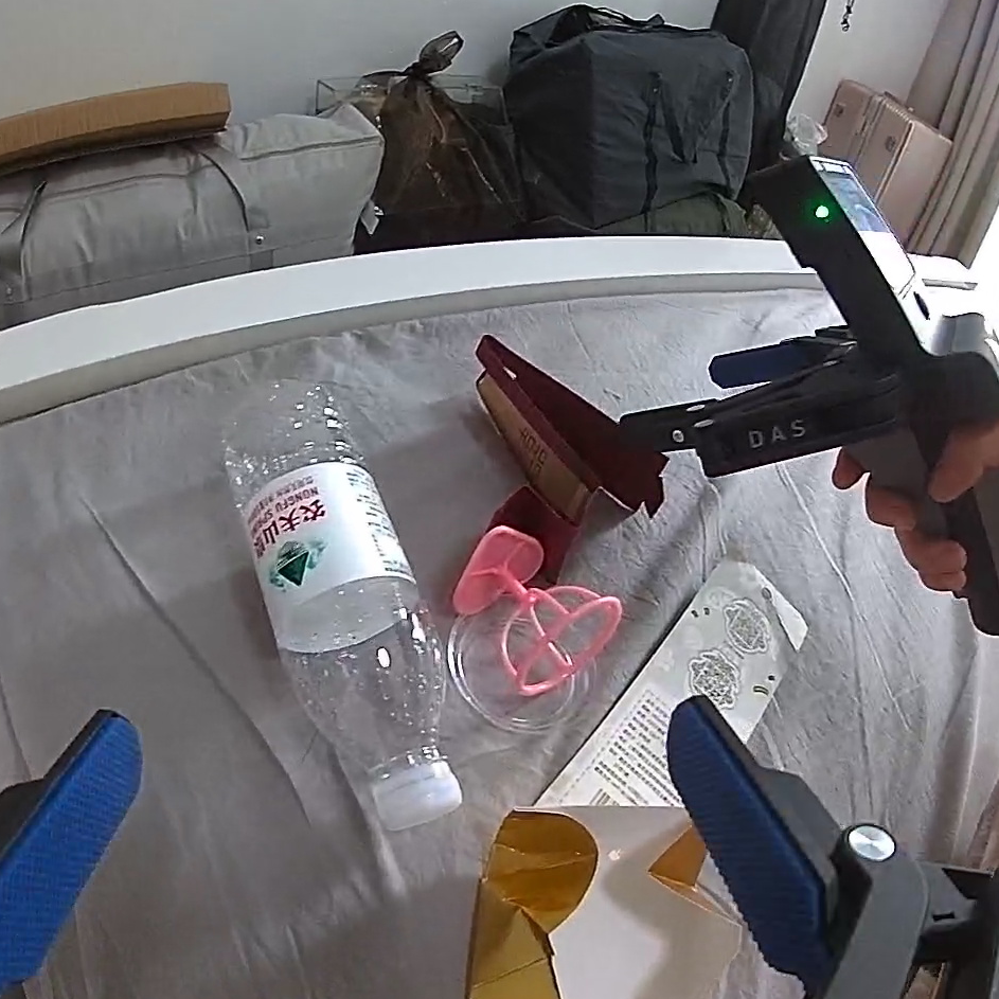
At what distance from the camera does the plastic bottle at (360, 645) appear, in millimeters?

240 mm

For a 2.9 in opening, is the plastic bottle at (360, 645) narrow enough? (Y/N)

Y

